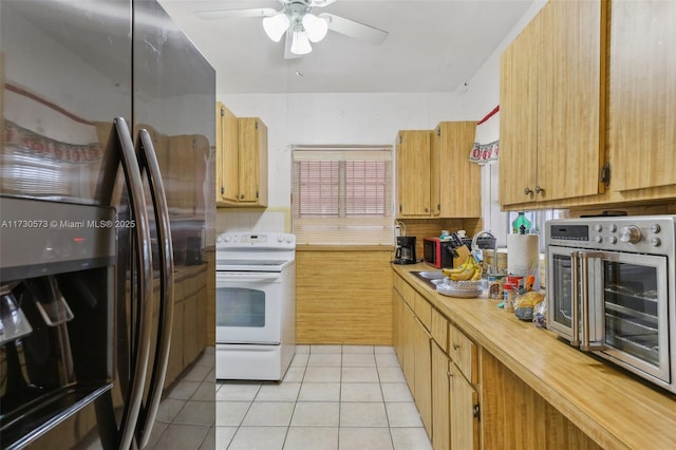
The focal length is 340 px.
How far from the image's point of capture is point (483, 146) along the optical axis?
109 inches

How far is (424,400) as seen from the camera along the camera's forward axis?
1.95 m

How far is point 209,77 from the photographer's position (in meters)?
1.14

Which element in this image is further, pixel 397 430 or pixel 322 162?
pixel 322 162

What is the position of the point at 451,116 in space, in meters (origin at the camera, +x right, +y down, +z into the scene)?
(1.18, -1.13, 3.52)

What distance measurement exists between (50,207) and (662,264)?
3.88 feet

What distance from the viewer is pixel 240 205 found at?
10.8 feet

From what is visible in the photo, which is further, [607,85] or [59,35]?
[607,85]

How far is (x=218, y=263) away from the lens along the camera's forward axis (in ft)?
9.57

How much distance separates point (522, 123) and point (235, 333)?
2.39 meters

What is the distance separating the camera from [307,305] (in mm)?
3426

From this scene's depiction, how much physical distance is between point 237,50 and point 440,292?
8.02 ft

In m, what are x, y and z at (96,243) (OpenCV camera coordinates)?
(-0.45, 0.03, 0.63)

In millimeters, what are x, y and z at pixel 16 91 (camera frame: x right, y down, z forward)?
(-489, -203, 514)

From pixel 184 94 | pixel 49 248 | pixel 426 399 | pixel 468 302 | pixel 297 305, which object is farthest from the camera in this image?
pixel 297 305

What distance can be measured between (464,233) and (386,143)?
4.11 feet

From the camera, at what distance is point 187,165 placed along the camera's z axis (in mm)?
957

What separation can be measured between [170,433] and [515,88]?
186cm

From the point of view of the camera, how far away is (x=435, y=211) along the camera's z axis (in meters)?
3.13

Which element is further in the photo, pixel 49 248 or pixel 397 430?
pixel 397 430

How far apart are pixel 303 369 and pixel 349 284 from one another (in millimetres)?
922

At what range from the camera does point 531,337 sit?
3.64 feet

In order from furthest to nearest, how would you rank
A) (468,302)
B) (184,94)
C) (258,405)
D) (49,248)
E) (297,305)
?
(297,305) → (258,405) → (468,302) → (184,94) → (49,248)
